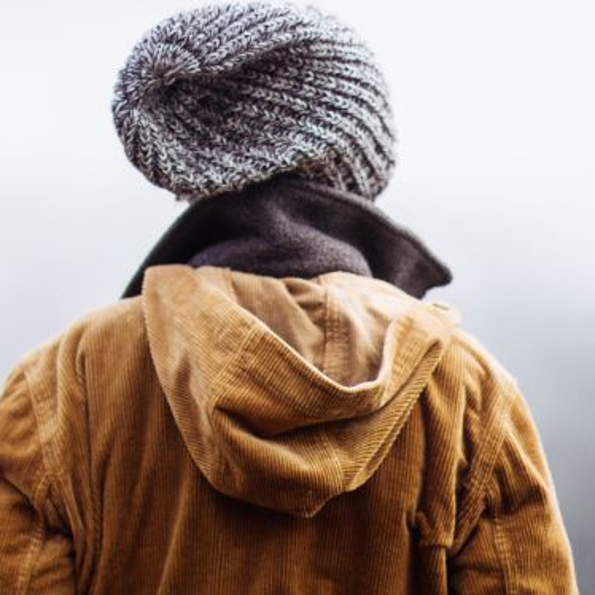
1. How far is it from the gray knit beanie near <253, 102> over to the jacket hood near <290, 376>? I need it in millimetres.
About 284 millimetres.
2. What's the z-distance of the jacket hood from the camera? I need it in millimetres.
About 881 millimetres.
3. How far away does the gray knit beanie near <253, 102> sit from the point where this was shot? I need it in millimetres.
About 1003 millimetres.
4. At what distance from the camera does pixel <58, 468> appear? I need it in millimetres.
About 977 millimetres.
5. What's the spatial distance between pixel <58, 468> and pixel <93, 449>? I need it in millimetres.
About 37 millimetres.
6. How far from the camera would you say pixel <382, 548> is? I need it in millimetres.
About 972 millimetres.
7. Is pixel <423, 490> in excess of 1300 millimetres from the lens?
No.
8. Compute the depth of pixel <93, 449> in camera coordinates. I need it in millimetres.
About 984 millimetres.
